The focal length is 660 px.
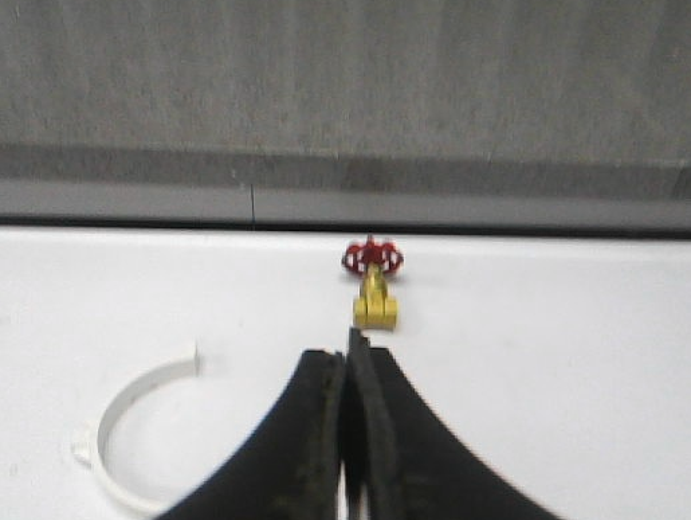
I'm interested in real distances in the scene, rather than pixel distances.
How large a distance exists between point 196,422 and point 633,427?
30.5cm

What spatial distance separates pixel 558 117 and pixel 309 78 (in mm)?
212

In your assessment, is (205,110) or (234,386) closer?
(234,386)

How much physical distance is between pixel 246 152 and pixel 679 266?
0.40 m

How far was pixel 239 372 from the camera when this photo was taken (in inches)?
19.38

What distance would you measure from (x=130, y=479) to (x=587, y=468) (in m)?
0.30

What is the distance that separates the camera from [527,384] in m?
0.49

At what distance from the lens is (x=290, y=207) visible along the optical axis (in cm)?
60.2

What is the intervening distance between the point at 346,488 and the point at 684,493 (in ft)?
1.30

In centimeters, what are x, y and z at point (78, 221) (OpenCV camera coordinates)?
(-24.7, -3.6, 61.0)

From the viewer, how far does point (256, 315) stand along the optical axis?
535 millimetres

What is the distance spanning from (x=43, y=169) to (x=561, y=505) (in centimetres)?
47.8

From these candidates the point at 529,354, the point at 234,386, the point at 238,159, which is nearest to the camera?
the point at 234,386

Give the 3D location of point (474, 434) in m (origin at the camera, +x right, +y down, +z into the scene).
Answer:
(0.089, 0.120, 0.460)

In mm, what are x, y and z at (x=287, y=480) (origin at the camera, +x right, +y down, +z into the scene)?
(-7, 26, 78)

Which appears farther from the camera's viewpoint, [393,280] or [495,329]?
[393,280]

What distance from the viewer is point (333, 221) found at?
61.7cm

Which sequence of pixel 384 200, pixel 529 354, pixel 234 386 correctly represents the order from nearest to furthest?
pixel 234 386
pixel 529 354
pixel 384 200

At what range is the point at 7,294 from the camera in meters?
0.54

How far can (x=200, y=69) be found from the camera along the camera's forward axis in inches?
20.60

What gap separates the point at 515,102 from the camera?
0.55 m

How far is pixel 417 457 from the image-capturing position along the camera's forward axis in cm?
8.2
